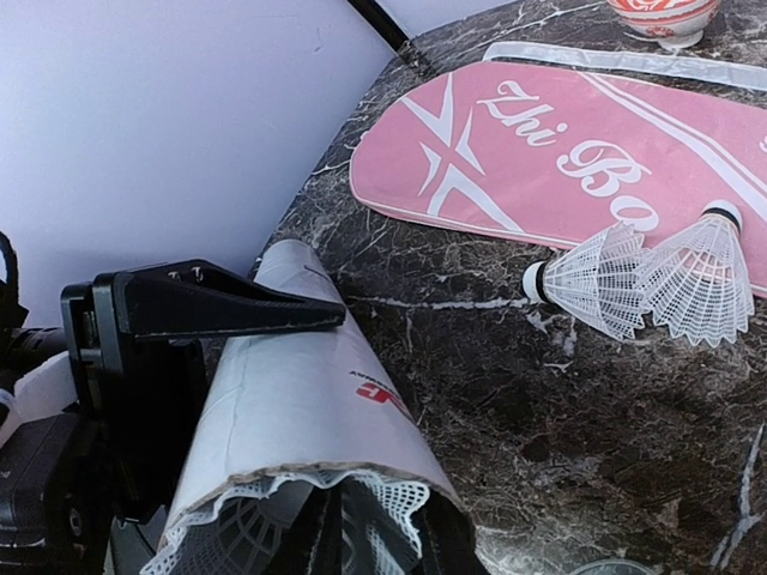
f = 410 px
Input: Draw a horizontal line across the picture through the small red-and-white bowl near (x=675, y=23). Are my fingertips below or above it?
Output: below
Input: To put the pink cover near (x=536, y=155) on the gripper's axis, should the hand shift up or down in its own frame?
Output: up
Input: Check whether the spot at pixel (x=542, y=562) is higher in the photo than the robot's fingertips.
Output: nope
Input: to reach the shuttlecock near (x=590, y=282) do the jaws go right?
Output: yep
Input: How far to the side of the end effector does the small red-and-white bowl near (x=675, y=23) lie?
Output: right: 24.4 cm
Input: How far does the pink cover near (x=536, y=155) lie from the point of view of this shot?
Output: 31.3 cm
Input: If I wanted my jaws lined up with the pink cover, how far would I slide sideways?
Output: right: 13.5 cm
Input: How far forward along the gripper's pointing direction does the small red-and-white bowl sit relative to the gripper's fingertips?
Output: 23.1 cm
